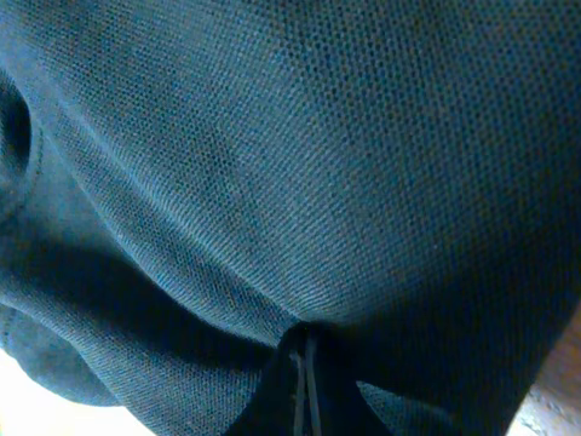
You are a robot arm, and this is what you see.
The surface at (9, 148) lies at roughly 16 cm from the camera.
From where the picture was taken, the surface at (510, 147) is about 6 cm away.
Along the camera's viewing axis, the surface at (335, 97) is 7 cm out.
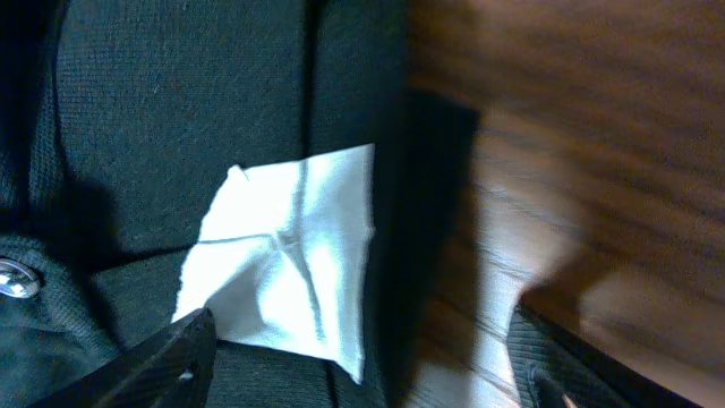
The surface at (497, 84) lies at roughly 8 cm from the camera.
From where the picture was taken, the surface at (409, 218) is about 10 cm away.
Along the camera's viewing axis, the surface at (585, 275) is 8 cm out.
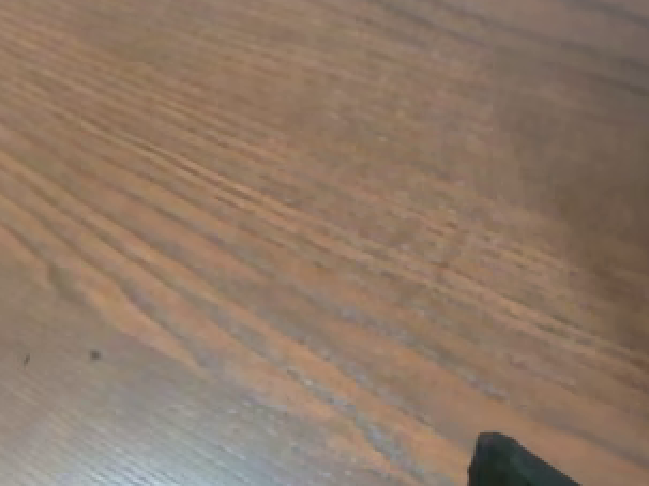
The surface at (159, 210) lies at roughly 35 cm from the camera.
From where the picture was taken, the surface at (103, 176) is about 36 cm away.
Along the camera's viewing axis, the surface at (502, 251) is 32 cm out.
